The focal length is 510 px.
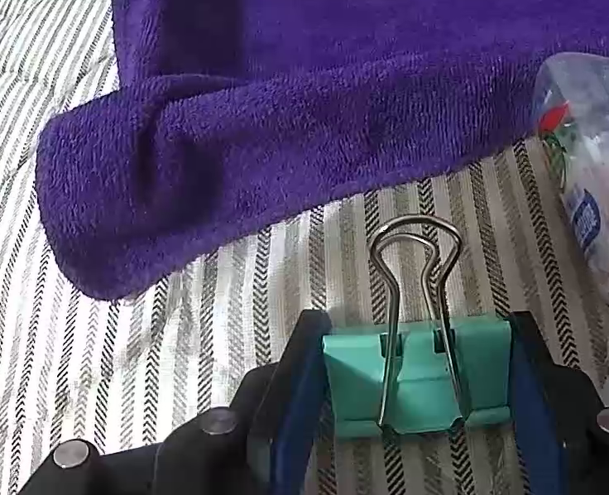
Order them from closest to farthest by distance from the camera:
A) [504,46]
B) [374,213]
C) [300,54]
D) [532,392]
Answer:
[532,392] → [504,46] → [374,213] → [300,54]

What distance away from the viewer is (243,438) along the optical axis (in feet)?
0.256

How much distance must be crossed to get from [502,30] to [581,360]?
0.123 m

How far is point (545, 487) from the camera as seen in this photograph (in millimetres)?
69

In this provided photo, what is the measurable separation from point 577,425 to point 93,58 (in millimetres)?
228

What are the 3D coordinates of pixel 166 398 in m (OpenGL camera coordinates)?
(-0.038, -0.040, -0.130)

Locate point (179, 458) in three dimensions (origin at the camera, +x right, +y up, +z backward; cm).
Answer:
(-2.0, -3.2, -7.2)

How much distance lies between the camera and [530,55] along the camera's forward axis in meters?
0.117

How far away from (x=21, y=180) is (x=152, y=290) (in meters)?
0.085

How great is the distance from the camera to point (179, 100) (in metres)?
0.127

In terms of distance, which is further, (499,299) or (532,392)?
(499,299)

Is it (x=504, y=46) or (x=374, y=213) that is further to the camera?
(x=374, y=213)

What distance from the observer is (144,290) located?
146 millimetres

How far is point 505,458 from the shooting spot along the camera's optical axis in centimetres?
10.5

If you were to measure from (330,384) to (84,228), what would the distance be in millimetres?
76

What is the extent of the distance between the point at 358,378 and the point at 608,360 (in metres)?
0.064

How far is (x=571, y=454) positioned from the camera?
0.063 m

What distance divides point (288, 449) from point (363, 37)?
0.478 feet

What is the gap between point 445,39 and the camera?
0.166 metres

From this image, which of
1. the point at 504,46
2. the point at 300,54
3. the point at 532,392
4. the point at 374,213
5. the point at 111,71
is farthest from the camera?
the point at 111,71

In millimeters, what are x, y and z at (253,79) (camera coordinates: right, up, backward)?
(-19, 58, -171)

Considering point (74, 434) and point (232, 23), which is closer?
point (74, 434)

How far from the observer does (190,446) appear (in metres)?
0.075
